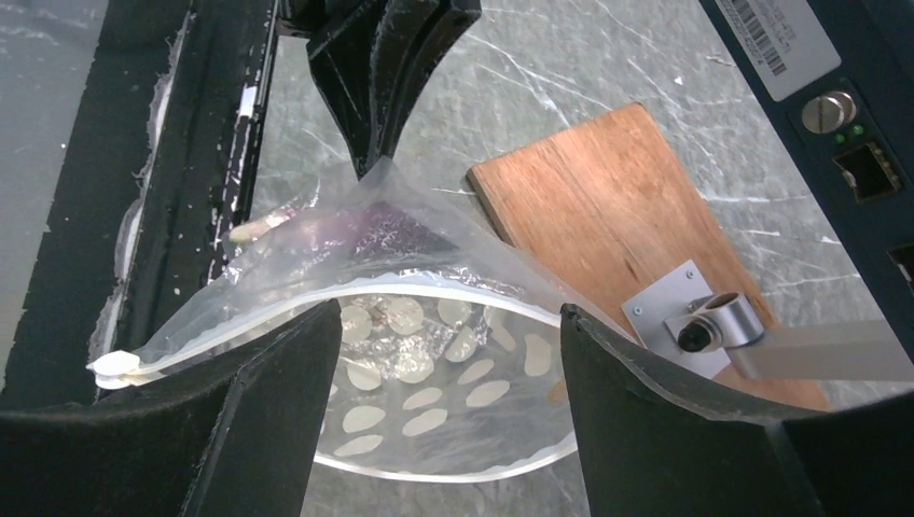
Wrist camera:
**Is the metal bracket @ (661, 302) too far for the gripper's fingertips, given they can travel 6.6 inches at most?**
Yes.

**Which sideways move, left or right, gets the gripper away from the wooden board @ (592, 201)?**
Left.

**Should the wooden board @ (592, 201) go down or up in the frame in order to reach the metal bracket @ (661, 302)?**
Down.

